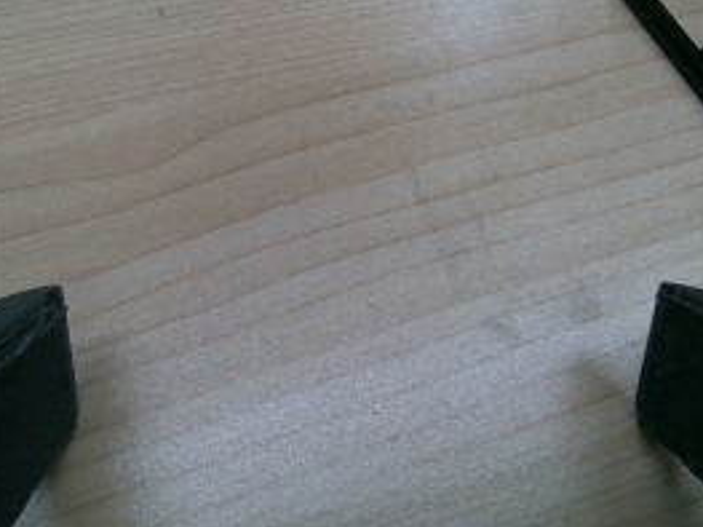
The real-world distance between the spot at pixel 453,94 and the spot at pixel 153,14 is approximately 7.5cm.
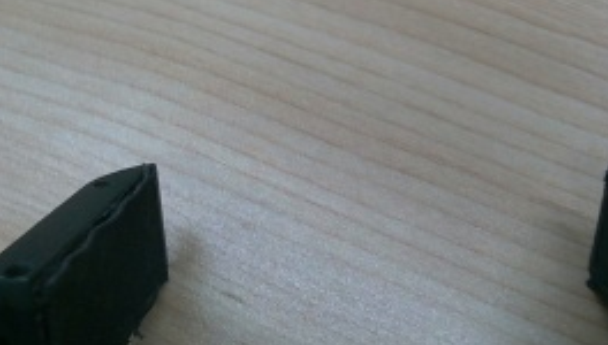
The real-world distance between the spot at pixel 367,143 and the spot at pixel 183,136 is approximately 4.2cm.
